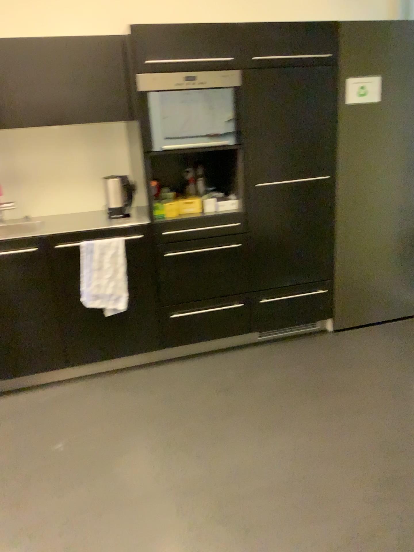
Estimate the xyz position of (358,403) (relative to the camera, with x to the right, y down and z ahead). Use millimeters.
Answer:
(769, 675, 2326)

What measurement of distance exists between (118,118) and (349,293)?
72.6 inches

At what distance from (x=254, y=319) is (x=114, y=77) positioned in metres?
1.65

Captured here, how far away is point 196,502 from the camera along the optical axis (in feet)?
5.81

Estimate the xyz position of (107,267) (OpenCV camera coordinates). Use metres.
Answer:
(-0.54, -0.01, 2.52)

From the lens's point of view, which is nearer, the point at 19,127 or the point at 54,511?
the point at 54,511

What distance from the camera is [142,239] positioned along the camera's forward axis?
8.46 ft

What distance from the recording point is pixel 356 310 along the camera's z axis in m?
3.15

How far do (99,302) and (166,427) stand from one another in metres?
0.77

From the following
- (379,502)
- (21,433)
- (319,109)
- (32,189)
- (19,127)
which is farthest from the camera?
(32,189)

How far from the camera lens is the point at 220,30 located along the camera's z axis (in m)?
2.40

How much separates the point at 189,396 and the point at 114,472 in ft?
2.07

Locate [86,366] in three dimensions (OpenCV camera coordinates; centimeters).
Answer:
(-70, 57, 270)

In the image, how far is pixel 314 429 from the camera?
215 centimetres

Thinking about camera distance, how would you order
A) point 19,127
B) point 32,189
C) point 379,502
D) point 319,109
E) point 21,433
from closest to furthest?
point 379,502
point 21,433
point 19,127
point 319,109
point 32,189

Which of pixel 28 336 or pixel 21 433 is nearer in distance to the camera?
pixel 21 433

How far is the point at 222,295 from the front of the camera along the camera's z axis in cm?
282

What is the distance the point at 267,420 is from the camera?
224 cm

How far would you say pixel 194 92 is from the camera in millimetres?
2447

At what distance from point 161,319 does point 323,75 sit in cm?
169

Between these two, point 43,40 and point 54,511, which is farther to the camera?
point 43,40

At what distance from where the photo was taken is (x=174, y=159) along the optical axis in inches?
124

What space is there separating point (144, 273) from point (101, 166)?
0.84 meters
